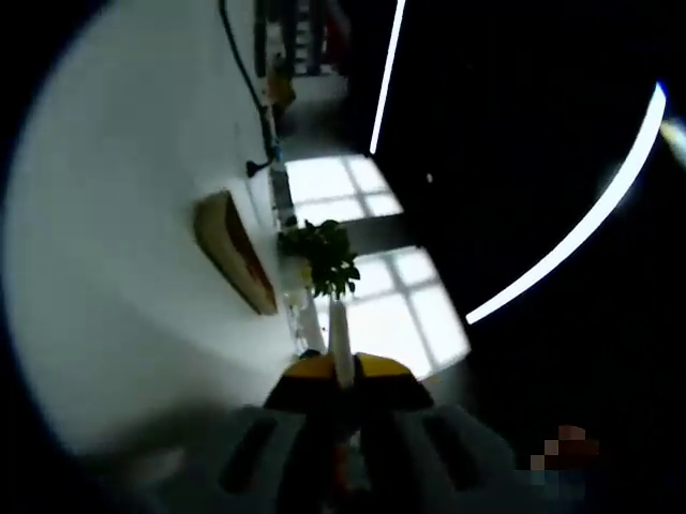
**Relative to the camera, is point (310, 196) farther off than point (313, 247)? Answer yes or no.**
Yes

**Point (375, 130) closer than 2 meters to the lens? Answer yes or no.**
No

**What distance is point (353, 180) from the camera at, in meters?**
3.88 meters

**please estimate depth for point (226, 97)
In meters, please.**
0.28 meters

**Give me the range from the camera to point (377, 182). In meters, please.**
3.95 meters

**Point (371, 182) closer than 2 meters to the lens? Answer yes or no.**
No

